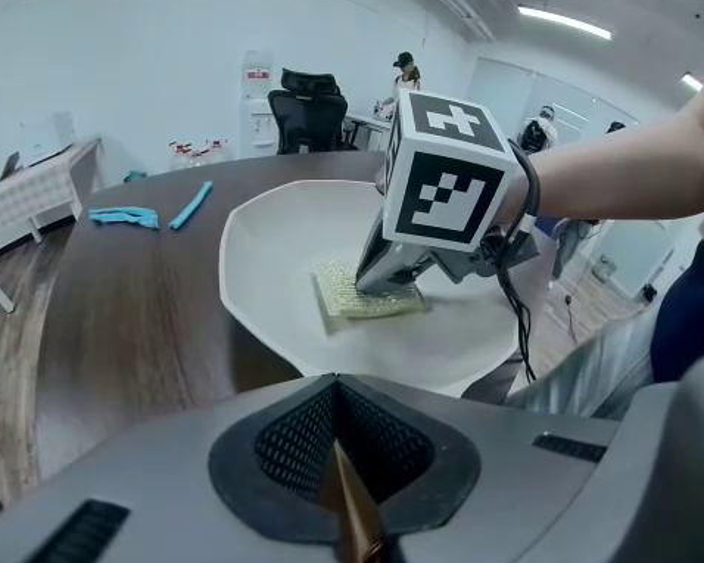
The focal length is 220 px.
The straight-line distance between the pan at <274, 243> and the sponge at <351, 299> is 118 mm.
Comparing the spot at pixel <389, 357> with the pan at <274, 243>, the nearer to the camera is the spot at pixel <389, 357>.
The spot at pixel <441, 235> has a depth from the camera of 133 mm.
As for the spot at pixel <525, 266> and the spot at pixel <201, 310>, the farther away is the spot at pixel <525, 266>.
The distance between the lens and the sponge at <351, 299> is 255 mm.
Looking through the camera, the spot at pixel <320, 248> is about 316 mm away.
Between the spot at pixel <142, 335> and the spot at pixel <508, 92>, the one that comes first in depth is the spot at pixel <142, 335>.
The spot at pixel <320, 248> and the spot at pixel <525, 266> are 460 mm apart.
